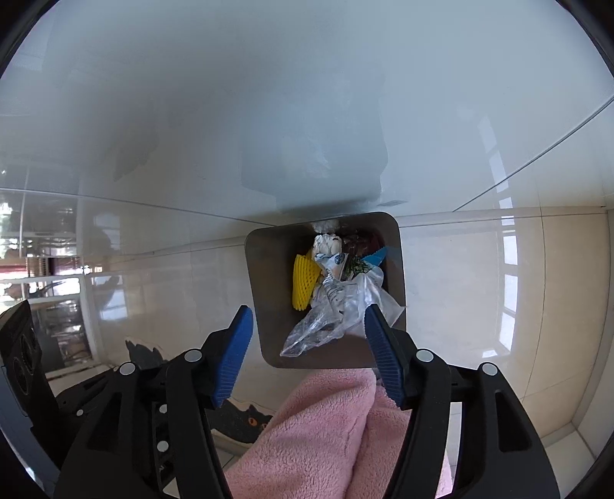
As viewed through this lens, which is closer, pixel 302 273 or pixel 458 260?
pixel 302 273

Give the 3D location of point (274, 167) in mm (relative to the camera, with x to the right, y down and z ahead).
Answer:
(-23, -61, 162)

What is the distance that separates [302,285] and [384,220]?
177 millimetres

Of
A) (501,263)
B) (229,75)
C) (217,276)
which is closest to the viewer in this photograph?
(229,75)

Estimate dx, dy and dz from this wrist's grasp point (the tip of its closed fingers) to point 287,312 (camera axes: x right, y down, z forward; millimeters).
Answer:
(-32, 61, 246)

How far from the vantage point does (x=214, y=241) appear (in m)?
0.745

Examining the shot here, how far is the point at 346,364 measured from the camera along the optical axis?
0.926 ft

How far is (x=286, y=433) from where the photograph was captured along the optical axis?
0.312 m

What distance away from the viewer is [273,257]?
36.5cm

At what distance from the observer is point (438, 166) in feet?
0.560

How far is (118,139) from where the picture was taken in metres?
0.076

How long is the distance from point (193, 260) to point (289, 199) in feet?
2.159

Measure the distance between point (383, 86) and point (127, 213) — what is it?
273 mm

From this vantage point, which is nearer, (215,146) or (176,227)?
(215,146)

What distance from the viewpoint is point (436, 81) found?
65 millimetres

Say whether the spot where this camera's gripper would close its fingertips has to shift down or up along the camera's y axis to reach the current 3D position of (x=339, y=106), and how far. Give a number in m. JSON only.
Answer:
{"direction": "up", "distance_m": 0.101}

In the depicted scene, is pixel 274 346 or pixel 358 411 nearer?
pixel 274 346

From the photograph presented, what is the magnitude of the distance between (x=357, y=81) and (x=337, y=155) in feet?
0.257

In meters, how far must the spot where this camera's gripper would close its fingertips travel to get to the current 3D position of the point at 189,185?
0.138

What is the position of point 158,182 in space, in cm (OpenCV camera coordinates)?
(-11.1, -5.3, 14.6)

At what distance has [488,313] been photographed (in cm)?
47.3

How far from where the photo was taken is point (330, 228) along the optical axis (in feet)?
1.190

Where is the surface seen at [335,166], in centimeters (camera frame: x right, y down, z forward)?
(2.2, -6.5, 16.9)

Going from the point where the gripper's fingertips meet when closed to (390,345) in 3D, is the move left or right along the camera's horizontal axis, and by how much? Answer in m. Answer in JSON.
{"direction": "right", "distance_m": 0.033}

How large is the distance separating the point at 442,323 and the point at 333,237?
397 mm

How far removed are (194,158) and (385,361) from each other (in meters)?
0.147

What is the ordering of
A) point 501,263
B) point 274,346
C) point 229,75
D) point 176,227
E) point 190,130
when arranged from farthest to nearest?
point 501,263 > point 176,227 > point 274,346 > point 190,130 > point 229,75
